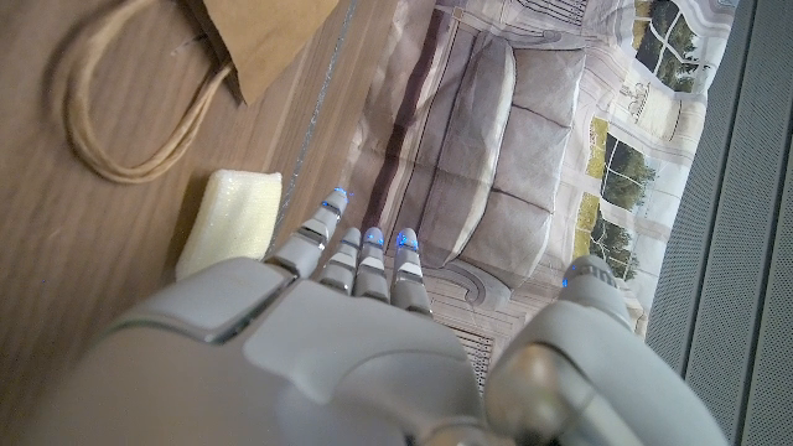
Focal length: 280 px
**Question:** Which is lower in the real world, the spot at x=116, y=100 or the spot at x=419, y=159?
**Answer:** The spot at x=116, y=100

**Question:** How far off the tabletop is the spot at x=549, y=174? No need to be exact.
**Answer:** Approx. 43 cm

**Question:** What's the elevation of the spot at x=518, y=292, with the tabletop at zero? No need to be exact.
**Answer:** Approx. 46 cm

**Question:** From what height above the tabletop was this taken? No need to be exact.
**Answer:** Approx. 12 cm

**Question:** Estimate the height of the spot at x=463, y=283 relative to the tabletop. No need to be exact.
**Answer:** Approx. 33 cm

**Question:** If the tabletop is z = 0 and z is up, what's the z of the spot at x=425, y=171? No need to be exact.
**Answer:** Approx. 17 cm

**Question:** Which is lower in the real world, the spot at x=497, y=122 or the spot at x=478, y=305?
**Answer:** The spot at x=497, y=122

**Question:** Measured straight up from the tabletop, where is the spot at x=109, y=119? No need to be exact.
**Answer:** Approx. 0 cm

